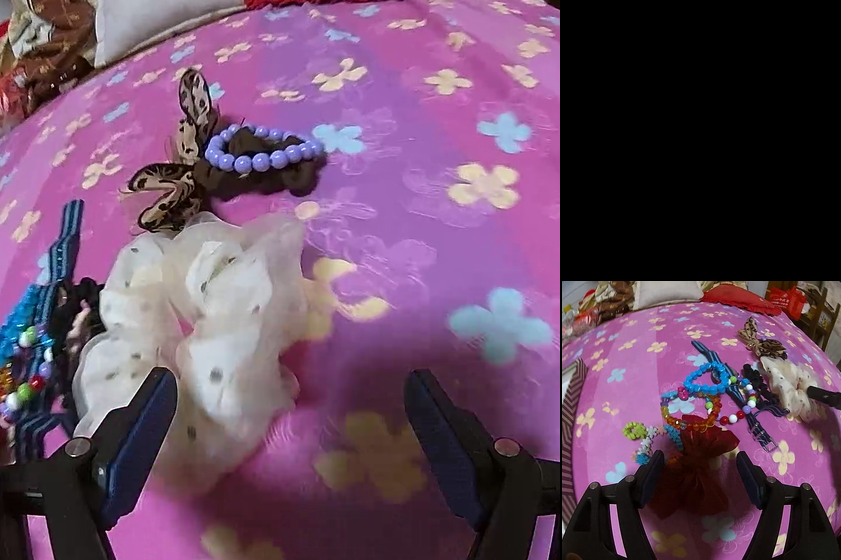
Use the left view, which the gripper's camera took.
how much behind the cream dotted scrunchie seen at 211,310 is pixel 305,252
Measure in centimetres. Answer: approx. 5.1 centimetres
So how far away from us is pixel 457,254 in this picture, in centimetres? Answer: approx. 15.1 centimetres
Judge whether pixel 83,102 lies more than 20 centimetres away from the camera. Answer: yes
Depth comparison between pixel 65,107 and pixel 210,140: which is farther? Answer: pixel 65,107
